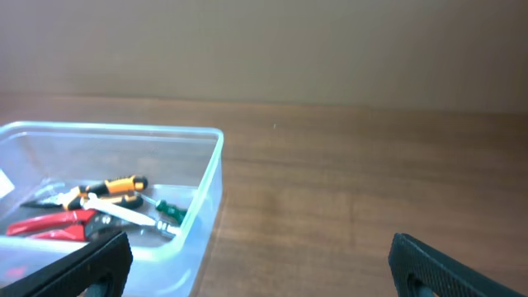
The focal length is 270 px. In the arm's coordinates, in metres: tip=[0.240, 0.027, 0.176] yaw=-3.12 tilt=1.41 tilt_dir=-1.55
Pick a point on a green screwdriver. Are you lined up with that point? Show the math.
Green screwdriver: at (169, 209)
Spot straight below the gripper: below the picture
Error right in the picture ~ -0.121 m
Error up in the picture ~ 0.177 m
Picture right, in the arm's axes = (cos(yaw), sin(yaw)) = (cos(-3.12), sin(-3.12)) = (-1.000, -0.022)
Picture up, in the arm's axes = (-sin(yaw), cos(yaw)) = (0.022, -1.000)
Move = error right * picture right + error up * picture up = -0.121 * (-1.000, -0.022) + 0.177 * (0.022, -1.000) = (0.125, -0.174) m
New position = tip + move = (0.240, 0.027) + (0.125, -0.174) = (0.365, -0.147) m
Length of the move = sqrt(0.125**2 + (-0.174)**2) = 0.214 m
Lined up (within 0.02 m)? 0.214 >= 0.02, so no
